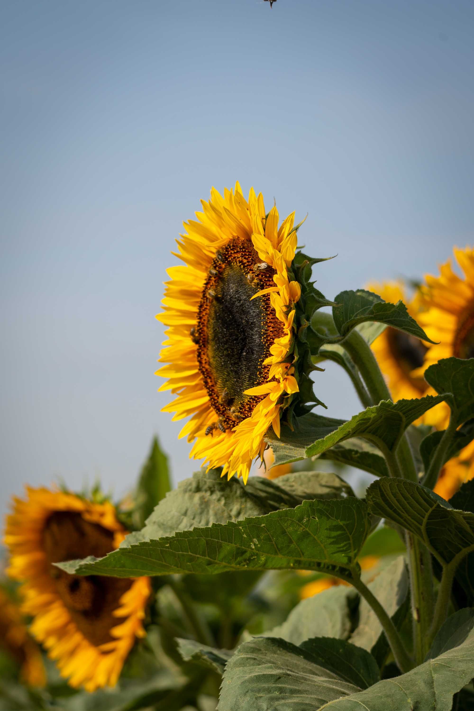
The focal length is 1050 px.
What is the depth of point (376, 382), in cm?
71.4
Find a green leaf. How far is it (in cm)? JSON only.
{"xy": [249, 544], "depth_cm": 65.7}
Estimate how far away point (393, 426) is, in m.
0.666
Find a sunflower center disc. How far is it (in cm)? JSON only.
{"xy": [236, 330], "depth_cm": 73.3}
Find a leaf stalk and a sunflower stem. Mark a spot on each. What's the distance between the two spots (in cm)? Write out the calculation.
Leaf stalk: at (386, 627), depth ≈ 70.8 cm
Sunflower stem: at (410, 473), depth ≈ 71.3 cm
Gap in the image plane ≈ 10.5 cm
Depth gap = 71.3 - 70.8 = 0.5 cm
Straight-line distance = sqrt(gap in the image plane^2 + depth gap^2) = sqrt(10.5^2 + 0.5^2) = 10.5 cm
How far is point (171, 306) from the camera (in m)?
0.799
